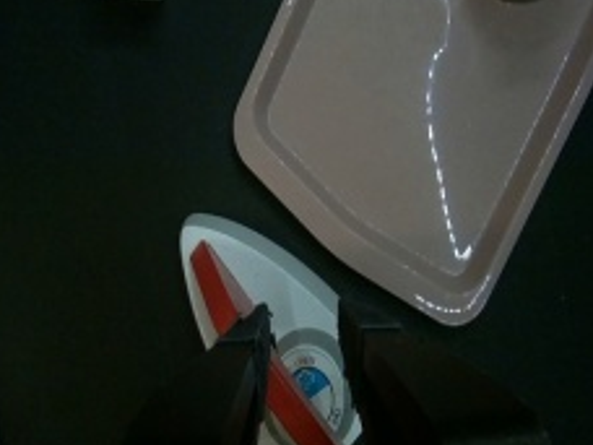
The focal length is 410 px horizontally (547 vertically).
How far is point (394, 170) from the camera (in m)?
0.215
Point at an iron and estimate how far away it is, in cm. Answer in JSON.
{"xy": [282, 300], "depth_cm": 18.8}
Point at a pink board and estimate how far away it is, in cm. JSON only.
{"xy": [414, 118], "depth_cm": 21.5}
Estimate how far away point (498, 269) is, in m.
0.208
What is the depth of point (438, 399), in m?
0.081
